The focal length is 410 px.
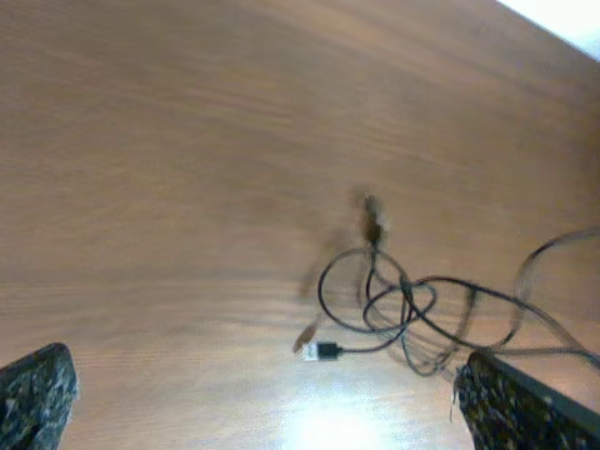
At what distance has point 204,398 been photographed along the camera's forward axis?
0.988ft

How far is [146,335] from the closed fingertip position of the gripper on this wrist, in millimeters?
218

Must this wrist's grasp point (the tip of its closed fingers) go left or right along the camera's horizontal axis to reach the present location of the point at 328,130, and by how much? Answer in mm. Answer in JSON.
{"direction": "right", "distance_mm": 32}

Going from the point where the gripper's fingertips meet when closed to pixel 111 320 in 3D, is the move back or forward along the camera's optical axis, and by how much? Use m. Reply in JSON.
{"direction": "forward", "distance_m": 0.175}

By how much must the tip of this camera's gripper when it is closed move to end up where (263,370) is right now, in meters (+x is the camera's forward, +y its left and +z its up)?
(0.234, 0.024, -0.085)

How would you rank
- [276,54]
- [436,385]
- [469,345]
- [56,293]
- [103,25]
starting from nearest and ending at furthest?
[56,293]
[103,25]
[276,54]
[436,385]
[469,345]

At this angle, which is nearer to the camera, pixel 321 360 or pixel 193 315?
pixel 193 315

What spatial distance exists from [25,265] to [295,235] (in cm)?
20.2

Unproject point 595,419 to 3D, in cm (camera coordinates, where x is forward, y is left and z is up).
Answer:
(6.8, -4.8, -3.1)

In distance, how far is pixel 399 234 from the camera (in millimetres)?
422

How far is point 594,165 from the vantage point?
0.666 meters

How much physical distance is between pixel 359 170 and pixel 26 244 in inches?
11.20

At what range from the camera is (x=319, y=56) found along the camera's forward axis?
383mm

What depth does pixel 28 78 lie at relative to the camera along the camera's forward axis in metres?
0.253

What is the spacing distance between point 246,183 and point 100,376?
0.178m

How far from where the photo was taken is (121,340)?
27.3 cm

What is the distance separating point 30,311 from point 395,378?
0.323 meters

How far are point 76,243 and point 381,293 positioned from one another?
10.80 inches

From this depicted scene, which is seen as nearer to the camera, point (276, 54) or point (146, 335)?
point (146, 335)

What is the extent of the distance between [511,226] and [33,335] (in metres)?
0.526

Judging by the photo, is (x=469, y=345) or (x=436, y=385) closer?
(x=436, y=385)

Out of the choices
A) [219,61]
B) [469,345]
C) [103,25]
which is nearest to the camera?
[103,25]

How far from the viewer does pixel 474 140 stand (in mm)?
502

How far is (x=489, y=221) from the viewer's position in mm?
505

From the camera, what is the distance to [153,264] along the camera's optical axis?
288 millimetres

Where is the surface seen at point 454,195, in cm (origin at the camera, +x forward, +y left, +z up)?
(47.4, -17.5, 3.4)

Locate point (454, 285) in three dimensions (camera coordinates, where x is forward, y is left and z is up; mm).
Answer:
(462, -171, -68)
